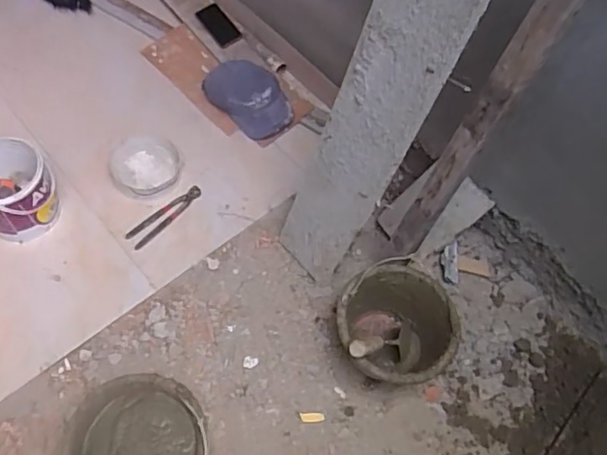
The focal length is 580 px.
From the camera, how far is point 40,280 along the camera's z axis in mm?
1281

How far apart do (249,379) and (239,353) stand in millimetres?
60

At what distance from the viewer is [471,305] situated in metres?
1.33

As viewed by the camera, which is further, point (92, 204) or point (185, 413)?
point (92, 204)

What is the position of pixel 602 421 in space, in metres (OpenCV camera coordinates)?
(0.599, 0.390, 1.194)

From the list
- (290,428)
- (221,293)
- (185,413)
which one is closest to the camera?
(185,413)

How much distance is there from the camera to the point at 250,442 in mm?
1146

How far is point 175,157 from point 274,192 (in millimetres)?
272

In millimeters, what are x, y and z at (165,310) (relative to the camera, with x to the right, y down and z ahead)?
(-308, 185, 1278)

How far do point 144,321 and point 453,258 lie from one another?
713mm

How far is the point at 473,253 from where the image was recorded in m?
1.39

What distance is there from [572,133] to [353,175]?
40.9 centimetres

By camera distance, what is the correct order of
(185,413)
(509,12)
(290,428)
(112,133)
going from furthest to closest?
(112,133)
(290,428)
(185,413)
(509,12)

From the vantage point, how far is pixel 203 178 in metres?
1.42

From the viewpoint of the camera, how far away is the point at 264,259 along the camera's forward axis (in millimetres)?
1352

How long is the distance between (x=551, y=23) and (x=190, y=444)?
0.87 metres

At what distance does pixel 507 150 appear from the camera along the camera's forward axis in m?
1.18

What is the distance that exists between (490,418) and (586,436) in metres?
0.18

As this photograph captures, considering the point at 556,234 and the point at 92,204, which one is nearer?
the point at 556,234

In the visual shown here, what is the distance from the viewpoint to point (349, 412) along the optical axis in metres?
1.19

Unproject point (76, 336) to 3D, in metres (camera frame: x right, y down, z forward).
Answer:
(-0.492, 0.236, 1.233)

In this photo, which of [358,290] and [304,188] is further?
[304,188]

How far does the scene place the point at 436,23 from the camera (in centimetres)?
82.2
